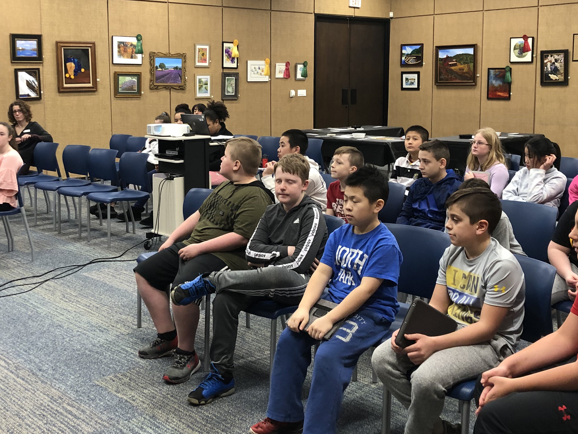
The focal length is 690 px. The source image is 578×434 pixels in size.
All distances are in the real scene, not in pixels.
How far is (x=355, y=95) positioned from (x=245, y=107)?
9.18 feet

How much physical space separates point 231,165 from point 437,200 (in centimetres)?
143

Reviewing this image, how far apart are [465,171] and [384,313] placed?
292cm

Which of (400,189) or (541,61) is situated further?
(541,61)

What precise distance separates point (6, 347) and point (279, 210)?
1.92m

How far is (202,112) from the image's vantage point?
951 centimetres

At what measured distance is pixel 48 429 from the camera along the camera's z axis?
316cm

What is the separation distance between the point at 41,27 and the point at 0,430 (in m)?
8.11

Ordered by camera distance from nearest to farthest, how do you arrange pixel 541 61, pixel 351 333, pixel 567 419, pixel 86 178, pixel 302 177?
pixel 567 419 < pixel 351 333 < pixel 302 177 < pixel 86 178 < pixel 541 61

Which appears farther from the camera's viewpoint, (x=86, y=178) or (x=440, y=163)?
(x=86, y=178)

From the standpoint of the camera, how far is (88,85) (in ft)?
34.5

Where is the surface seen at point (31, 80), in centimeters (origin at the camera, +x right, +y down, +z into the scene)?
(-380, -201, 989)

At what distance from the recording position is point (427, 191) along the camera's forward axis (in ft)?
14.8

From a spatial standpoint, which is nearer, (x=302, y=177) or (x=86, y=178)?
(x=302, y=177)

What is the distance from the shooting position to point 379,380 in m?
2.99

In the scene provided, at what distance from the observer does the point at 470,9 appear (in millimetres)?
13126

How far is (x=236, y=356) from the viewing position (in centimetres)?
403

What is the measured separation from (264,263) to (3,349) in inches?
70.7

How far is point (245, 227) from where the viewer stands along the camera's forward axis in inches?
146

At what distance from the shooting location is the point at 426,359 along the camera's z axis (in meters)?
2.63

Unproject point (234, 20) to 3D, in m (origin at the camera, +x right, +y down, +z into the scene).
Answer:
(-0.98, -3.52, 12.13)

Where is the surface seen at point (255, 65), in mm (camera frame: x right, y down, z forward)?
(-620, -2787, 12560)

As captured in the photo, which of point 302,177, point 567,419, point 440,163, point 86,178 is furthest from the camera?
point 86,178
